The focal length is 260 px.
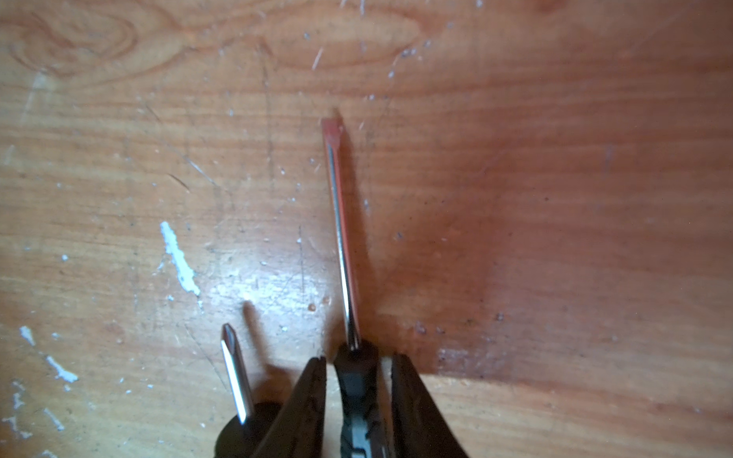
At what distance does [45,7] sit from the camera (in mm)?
75

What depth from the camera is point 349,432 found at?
0.091 metres

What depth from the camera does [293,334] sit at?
10.0cm

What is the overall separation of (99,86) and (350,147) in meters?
0.083

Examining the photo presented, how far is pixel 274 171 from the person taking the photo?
8.3cm

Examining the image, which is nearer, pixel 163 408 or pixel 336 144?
pixel 336 144

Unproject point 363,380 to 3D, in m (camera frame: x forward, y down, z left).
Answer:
(0.085, 0.045, 0.001)

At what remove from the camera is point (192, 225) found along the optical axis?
9.1 cm

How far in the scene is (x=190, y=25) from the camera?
0.073 meters

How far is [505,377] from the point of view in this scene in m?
0.096

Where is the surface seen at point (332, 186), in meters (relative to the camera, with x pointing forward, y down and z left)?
(0.081, -0.012, 0.011)

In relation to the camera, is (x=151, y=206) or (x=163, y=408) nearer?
(x=151, y=206)

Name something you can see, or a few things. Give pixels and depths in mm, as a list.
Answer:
- stubby screwdriver [235, 373]: 94 mm
- black-handled screwdriver [342, 218]: 84 mm

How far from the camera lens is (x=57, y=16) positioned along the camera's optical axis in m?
0.076

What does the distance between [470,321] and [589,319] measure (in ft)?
0.119

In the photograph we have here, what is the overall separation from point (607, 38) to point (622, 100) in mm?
15

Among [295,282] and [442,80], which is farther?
[295,282]

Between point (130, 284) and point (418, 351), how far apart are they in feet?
0.368
